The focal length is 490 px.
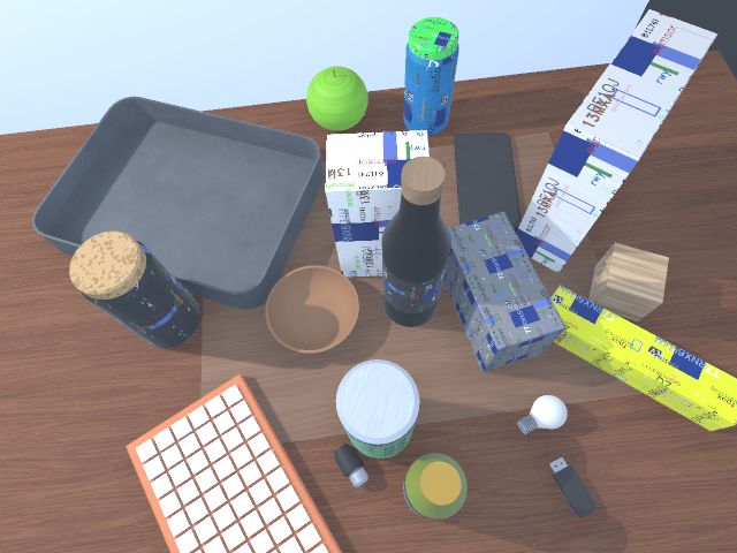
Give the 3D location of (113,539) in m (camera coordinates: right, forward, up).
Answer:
(-0.241, 0.456, -0.248)

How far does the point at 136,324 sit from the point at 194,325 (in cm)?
7.6

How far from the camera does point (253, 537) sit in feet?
1.44

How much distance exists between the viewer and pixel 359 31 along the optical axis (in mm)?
841

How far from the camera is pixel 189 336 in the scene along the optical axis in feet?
1.75

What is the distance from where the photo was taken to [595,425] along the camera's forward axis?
48.6 centimetres

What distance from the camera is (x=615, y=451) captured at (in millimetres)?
476

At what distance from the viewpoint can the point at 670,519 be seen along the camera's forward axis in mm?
449

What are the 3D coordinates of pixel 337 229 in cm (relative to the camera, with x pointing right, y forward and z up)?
(-3.0, 46.9, 4.5)

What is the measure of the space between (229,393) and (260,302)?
0.11m

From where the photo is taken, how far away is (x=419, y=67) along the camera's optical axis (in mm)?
551

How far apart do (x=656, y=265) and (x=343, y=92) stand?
0.40 metres

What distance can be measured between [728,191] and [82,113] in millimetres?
1059

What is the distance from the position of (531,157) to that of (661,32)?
21.0 cm

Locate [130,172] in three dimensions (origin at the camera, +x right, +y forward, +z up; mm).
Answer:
(-315, 639, 138)

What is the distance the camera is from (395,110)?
2.211 ft

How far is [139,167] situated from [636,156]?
0.57 m

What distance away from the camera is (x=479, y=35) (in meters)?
0.88
